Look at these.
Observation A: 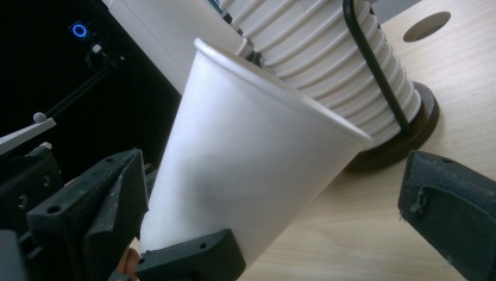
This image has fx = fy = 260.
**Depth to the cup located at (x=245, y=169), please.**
9.9 cm

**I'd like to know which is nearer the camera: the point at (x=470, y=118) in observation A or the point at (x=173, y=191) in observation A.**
the point at (x=173, y=191) in observation A

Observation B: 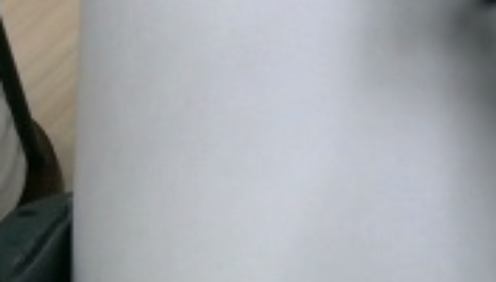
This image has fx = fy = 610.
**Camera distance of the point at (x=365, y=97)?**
6.9 cm

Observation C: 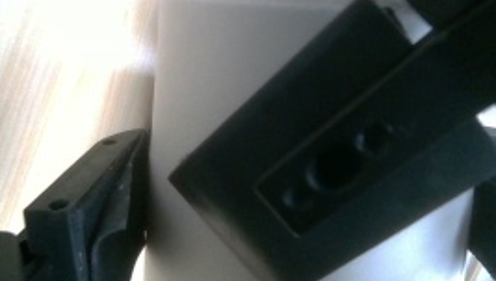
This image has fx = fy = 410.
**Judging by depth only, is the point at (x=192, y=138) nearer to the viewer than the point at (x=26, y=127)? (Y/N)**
Y

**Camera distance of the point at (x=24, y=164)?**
15.4 cm

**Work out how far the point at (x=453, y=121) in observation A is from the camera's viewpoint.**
19.3 cm

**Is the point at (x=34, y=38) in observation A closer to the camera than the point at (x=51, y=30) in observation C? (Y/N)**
N

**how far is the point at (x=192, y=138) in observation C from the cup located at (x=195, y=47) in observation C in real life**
1.5 cm

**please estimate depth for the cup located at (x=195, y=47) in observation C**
6.7 cm

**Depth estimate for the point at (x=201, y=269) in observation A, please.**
9.7 cm

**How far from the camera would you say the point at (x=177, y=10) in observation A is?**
20.8 cm

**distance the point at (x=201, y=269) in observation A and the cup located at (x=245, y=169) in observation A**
4.1 cm

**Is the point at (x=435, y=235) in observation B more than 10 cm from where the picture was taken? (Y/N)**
N

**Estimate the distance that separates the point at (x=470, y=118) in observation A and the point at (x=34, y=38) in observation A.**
168.3 cm

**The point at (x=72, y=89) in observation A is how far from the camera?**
133.7 cm

